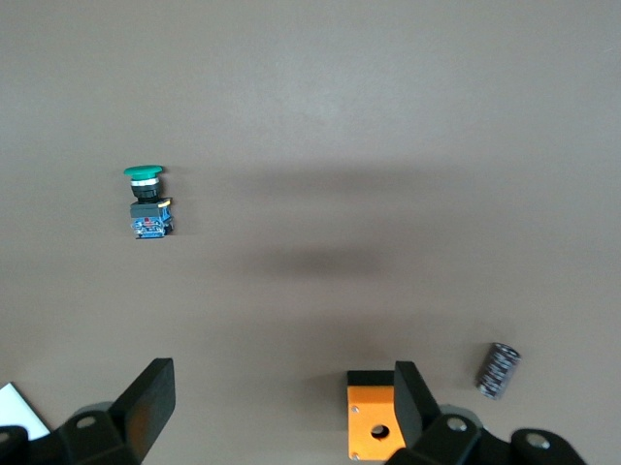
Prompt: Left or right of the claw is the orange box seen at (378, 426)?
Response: right

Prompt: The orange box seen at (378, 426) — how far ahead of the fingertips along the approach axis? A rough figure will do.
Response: about 25 centimeters

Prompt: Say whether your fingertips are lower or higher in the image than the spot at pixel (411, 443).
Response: higher

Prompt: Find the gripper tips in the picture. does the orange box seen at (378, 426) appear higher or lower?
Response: lower

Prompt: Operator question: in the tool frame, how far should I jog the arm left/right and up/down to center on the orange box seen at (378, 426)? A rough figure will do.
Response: 9 centimeters to the right, 20 centimeters down

